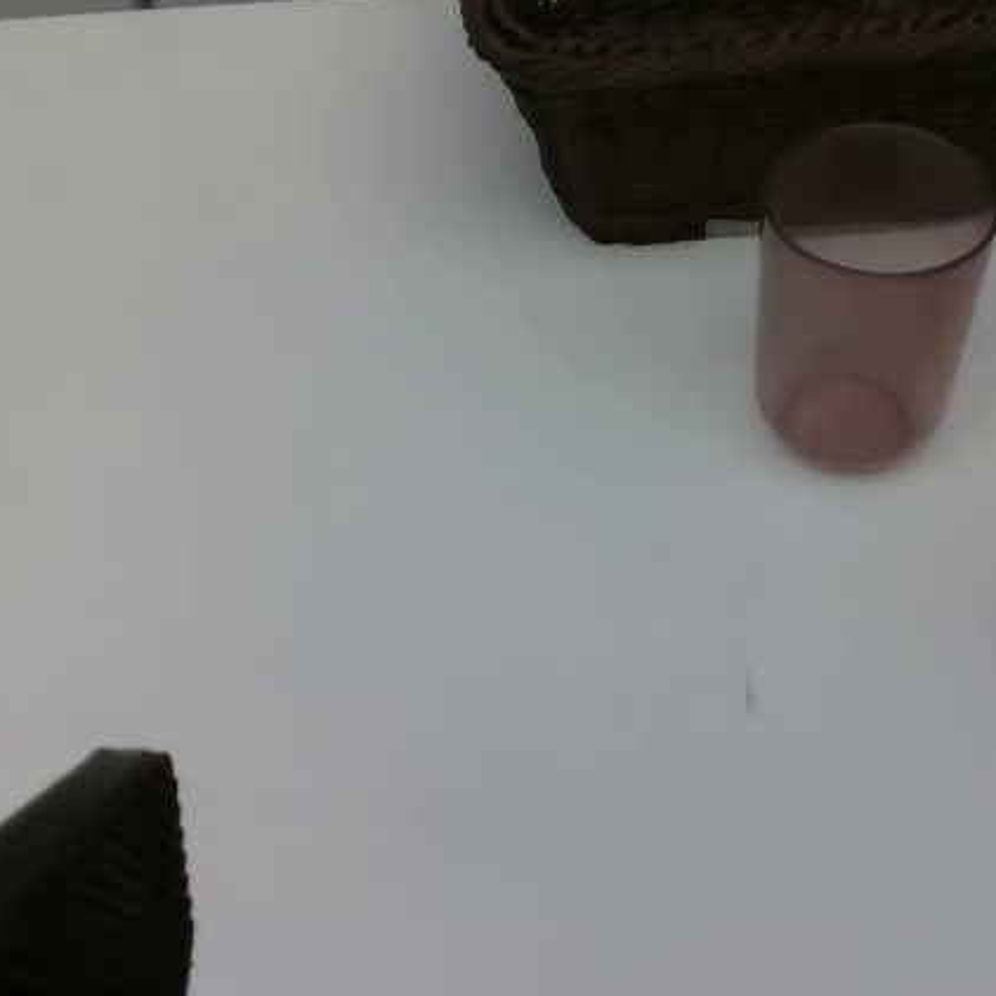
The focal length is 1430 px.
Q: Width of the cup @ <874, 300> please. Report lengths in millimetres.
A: 65mm.
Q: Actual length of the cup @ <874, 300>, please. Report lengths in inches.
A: 4.4in.
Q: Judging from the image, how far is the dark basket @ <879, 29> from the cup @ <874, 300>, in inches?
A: 4.5in.
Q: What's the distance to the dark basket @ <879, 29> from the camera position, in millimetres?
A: 471mm.
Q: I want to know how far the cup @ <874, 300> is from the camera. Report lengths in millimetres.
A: 408mm.
